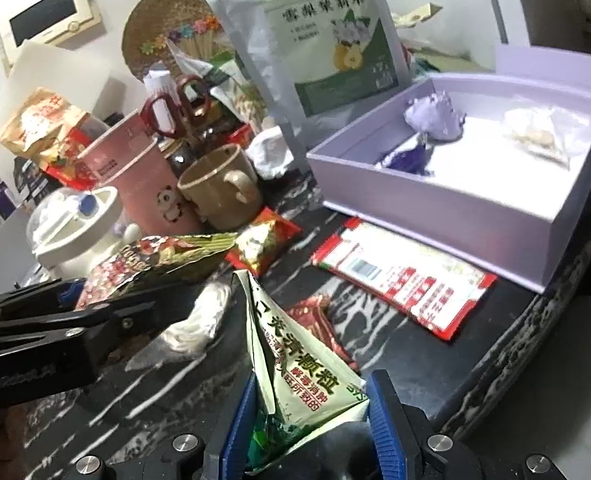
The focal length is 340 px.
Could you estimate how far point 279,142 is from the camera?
40.3 centimetres

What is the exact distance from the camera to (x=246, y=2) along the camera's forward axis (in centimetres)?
29.4

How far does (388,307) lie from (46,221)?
12.03 inches

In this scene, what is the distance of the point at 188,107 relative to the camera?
0.350 meters

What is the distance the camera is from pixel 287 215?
0.363 meters

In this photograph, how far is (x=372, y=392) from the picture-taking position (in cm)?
10.3

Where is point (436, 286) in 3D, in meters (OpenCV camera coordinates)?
(0.091, 0.028, 0.203)

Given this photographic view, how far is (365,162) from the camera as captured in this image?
0.346 meters

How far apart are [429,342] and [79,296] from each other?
21.0 centimetres

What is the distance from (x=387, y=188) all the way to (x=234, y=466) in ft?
0.699

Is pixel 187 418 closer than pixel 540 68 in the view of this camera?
Yes

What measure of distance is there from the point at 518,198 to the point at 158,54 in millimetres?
610

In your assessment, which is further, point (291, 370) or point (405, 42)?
point (405, 42)

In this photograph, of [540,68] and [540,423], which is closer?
[540,423]

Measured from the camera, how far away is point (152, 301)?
13.8cm

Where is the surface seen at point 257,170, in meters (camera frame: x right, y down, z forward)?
(-0.046, -0.084, 0.397)

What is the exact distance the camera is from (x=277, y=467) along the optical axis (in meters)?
0.162

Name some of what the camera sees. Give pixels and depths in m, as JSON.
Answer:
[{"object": "long red-and-white packet", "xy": [401, 281], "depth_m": 0.217}, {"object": "small red sweet wrapper", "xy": [264, 240], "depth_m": 0.299}, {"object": "green-and-white granule sachet", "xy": [303, 364], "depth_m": 0.114}, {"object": "dark marbled worktop", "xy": [90, 407], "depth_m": 0.268}, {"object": "tan mug", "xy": [218, 188], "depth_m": 0.351}]
